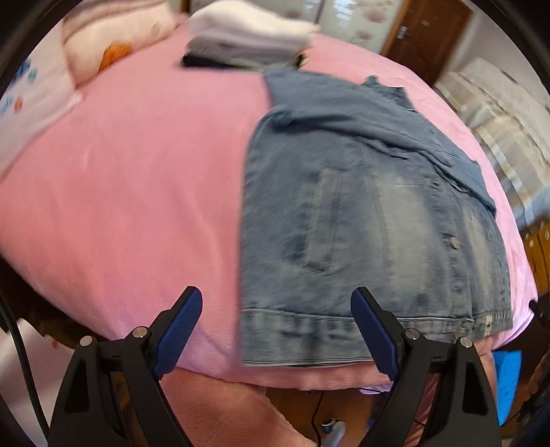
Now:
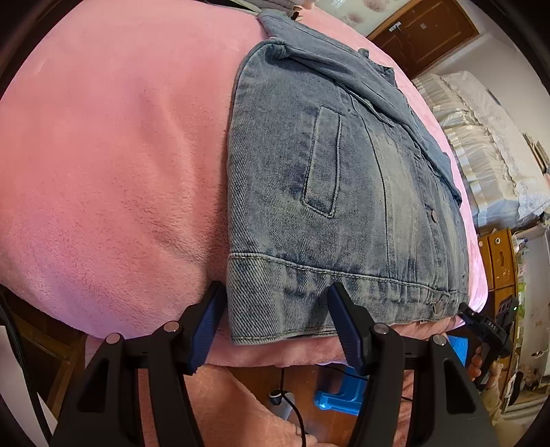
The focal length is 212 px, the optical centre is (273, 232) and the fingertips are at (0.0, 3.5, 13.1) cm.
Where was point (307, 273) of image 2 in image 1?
[305, 319]
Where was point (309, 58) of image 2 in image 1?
[311, 118]
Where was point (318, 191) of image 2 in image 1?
[315, 254]
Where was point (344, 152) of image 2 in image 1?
[343, 210]
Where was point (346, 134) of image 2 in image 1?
[347, 191]
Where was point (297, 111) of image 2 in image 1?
[298, 183]
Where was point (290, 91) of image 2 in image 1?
[292, 164]
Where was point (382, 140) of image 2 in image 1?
[389, 182]
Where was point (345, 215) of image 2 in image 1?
[340, 270]
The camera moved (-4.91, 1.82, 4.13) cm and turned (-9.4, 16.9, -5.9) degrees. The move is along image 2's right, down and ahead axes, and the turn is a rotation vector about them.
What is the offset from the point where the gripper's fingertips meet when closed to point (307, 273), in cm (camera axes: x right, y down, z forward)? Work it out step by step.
Same point in image 1: (305, 319)
Lens distortion: small
Corrected for the turn = (305, 319) rotated by (9.4, -16.9, 5.9) degrees = (235, 280)
Disparity in x = 235 - 307 = -72 px
Pixels from centre = 235 - 273 = -38 px
Depth = (focal length · move right - pixels from centre · move ahead) / disparity = (212 · (-4.91) - (-38) · 4.13) / (-72) = (-1040.92 - (-156.94)) / (-72) = -883.98 / (-72) = 12.3 cm
Right of the camera = (x - centre x) · depth / focal length = (307 - 273) · 12.3 / 212 = 2.0 cm
Down from the camera = (y - centre y) · depth / focal length = (273 - 232) · 12.3 / 212 = 2.4 cm
Offset = (right, down, depth) - fingertips = (2.0, 2.4, 12.3) - (0.0, 3.5, 13.1) = (2.0, -1.1, -0.8) cm
Between the fingers? maybe
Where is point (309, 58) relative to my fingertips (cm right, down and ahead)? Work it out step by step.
Same point in image 1: (311, 118)
Lens distortion: too large to triangulate
Depth ≈ 19.3 cm
Right of the camera ≈ 4.4 cm
Down from the camera ≈ -21.5 cm
Offset = (right, down, depth) - fingertips = (4.4, -21.5, 19.3) - (0.0, 3.5, 13.1) = (4.4, -25.0, 6.2) cm
Between the fingers? no
